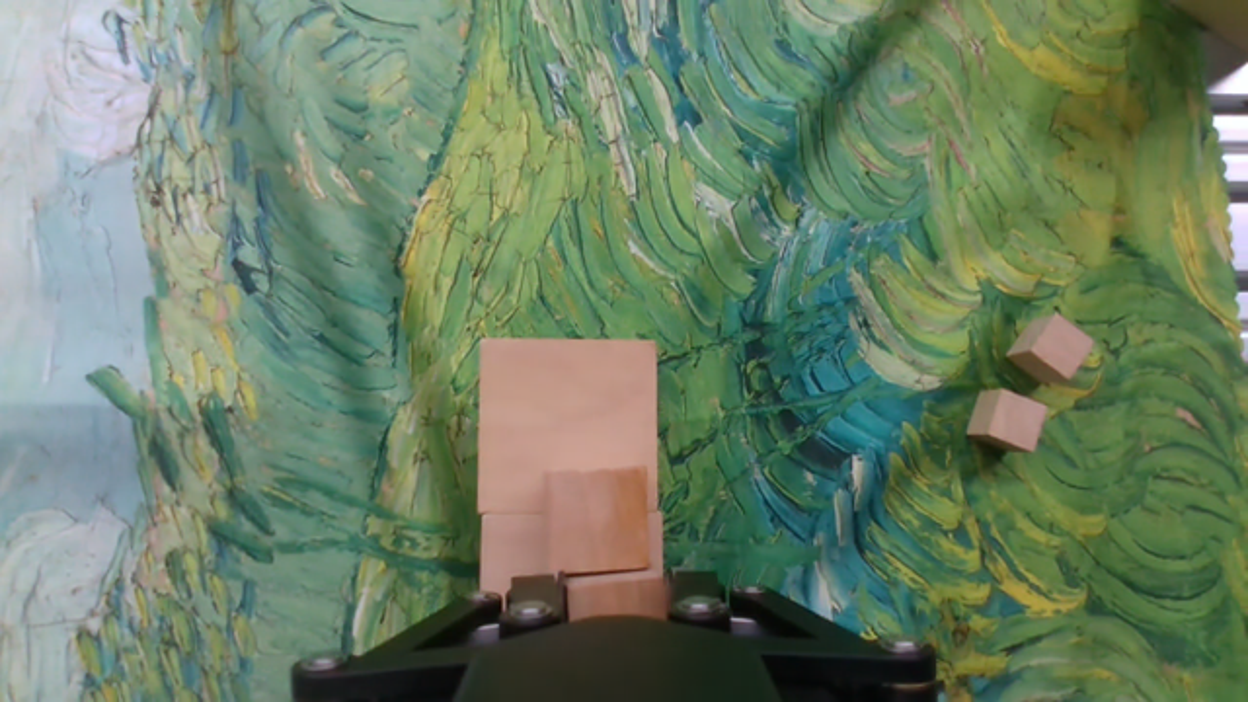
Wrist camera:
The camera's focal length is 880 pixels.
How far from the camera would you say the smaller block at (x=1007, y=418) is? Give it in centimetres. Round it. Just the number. 35
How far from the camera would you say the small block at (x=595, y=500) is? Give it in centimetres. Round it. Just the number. 27
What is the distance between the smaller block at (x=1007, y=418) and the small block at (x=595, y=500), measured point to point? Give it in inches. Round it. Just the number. 7
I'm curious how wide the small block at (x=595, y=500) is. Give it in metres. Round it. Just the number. 0.03
